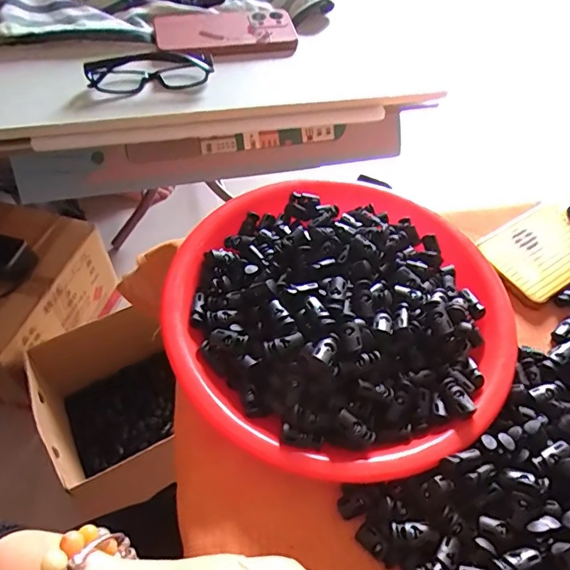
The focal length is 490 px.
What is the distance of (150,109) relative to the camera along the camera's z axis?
1.680 ft

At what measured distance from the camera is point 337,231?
41.3 cm

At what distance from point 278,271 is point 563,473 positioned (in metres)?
0.23

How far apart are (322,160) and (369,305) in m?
0.40

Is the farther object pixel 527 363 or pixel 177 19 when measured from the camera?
pixel 177 19

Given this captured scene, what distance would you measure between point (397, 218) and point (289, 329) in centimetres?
16.7

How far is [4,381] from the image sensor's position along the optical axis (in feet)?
2.39

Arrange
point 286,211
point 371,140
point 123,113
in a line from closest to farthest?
point 286,211 < point 123,113 < point 371,140

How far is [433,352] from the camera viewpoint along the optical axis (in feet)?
1.14

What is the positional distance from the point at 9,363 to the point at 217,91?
47.7 cm

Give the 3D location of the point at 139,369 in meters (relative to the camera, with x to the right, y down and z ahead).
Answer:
(-0.252, 0.148, 0.846)

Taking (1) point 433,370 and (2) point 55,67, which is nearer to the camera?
(1) point 433,370

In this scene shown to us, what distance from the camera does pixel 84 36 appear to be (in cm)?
57.5

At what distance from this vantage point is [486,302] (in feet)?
1.26

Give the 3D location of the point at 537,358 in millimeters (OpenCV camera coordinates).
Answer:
(191, 55, 368)

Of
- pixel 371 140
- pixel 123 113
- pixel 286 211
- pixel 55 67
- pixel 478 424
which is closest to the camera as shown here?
pixel 478 424

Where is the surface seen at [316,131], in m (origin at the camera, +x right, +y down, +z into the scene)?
(0.043, -0.208, 0.659)

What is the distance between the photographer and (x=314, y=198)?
17.13 inches

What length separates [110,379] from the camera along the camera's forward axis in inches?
33.58

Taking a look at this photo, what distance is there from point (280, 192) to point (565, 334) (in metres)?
0.26

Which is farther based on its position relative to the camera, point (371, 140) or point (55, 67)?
point (371, 140)

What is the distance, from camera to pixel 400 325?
0.33 metres

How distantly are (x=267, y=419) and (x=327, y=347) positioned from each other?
6.3 cm
